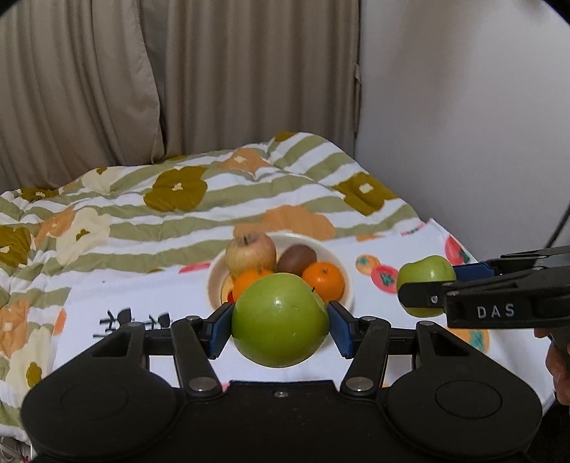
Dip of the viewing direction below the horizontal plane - 37 degrees
